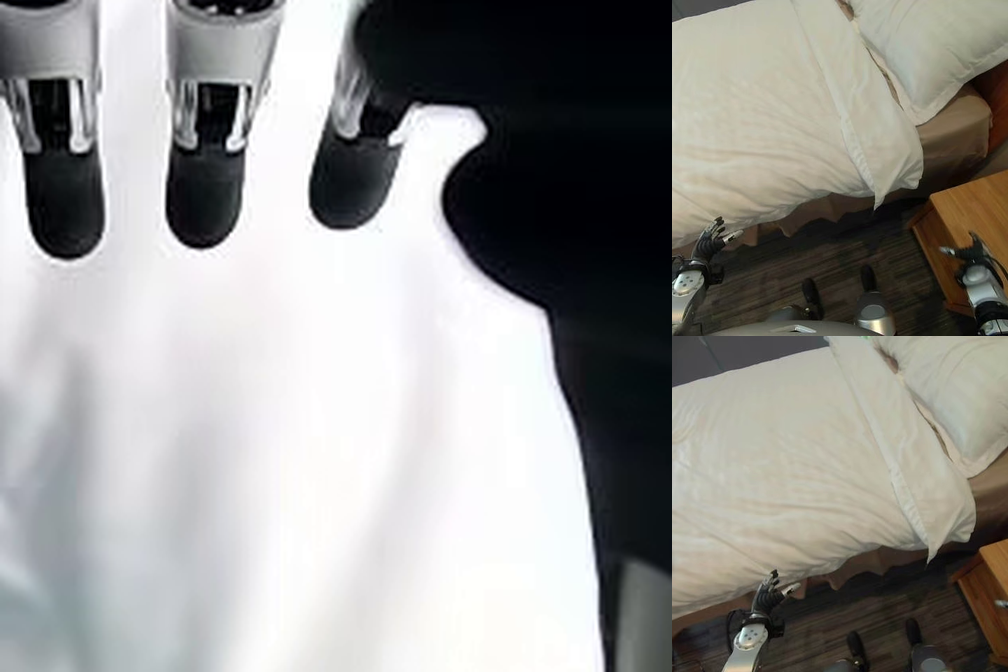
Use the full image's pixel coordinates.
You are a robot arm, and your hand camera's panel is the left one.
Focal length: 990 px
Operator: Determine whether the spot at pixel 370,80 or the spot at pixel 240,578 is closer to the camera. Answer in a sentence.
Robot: That would be the spot at pixel 370,80.
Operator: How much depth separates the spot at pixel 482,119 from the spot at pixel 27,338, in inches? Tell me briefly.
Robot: Roughly 6.4 inches farther from the camera.
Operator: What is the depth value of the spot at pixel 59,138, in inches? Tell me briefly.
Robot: Estimated at 6.4 inches.
